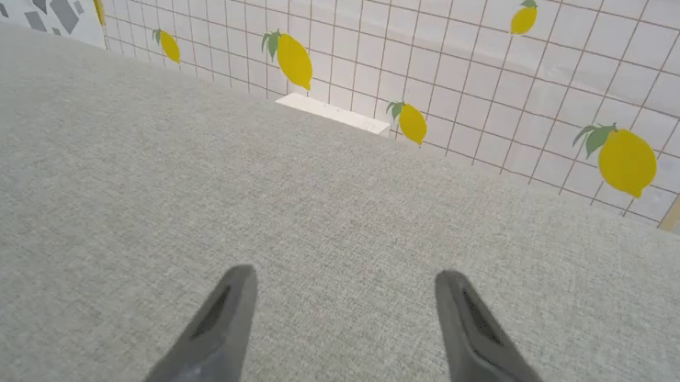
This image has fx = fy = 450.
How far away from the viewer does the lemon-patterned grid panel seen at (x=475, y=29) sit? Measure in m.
It's roughly 0.703m from the lens.
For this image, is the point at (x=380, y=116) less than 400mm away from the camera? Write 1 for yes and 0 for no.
0
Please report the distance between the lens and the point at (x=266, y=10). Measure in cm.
About 87.0cm from the camera.
